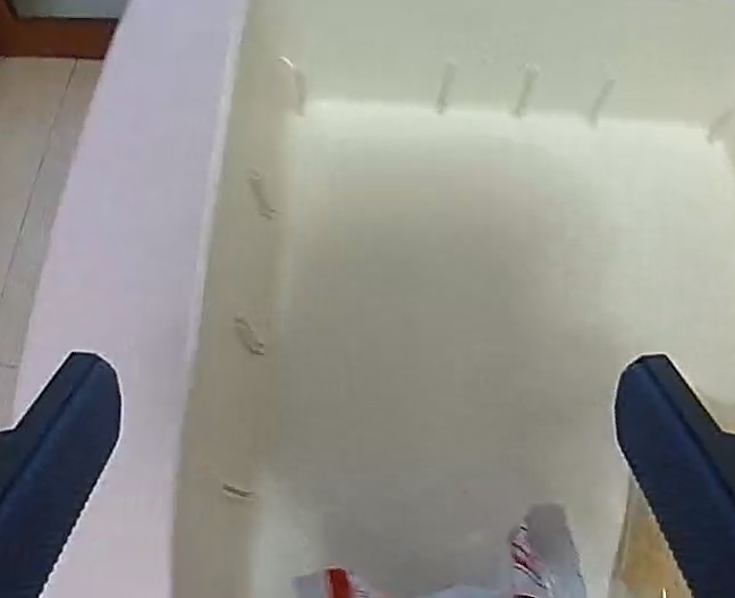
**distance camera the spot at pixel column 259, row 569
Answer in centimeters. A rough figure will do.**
The depth is 25 centimeters.

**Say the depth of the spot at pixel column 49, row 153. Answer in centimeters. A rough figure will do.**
Estimated at 111 centimeters.

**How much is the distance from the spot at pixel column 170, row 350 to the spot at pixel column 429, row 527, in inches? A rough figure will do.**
Around 5 inches.

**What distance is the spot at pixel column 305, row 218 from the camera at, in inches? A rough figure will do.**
12 inches.

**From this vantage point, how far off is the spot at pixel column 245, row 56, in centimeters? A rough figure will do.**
It's about 23 centimeters away.

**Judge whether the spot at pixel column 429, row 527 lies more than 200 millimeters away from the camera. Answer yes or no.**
yes

